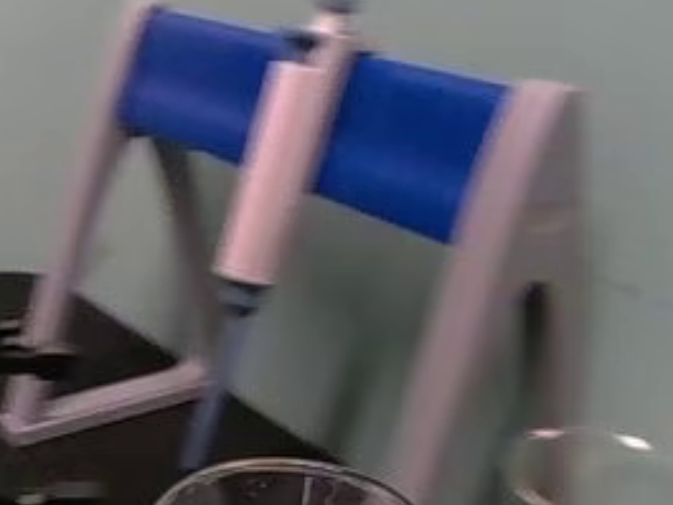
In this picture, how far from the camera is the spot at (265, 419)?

From where the picture was taken, the spot at (265, 419) is about 68.6cm away.

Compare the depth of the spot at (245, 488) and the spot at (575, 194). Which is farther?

Between the spot at (575, 194) and the spot at (245, 488), the one that lies farther from the camera is the spot at (575, 194).

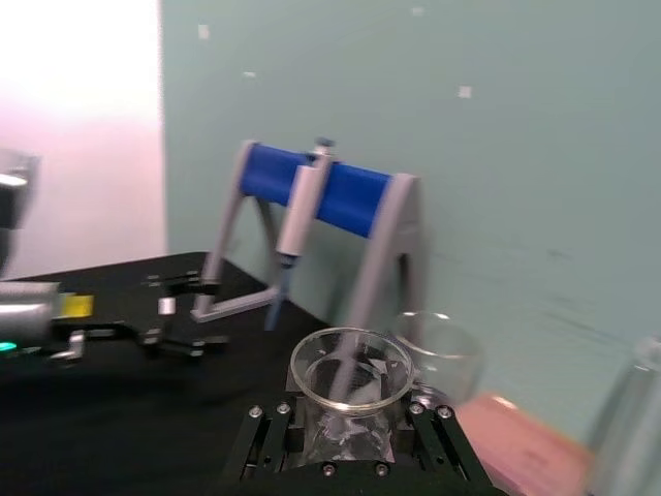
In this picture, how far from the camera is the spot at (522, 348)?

From where the picture was taken, the spot at (522, 348) is about 42.7cm away.

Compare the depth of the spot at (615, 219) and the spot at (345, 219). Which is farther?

Between the spot at (345, 219) and the spot at (615, 219), the one that lies farther from the camera is the spot at (345, 219).

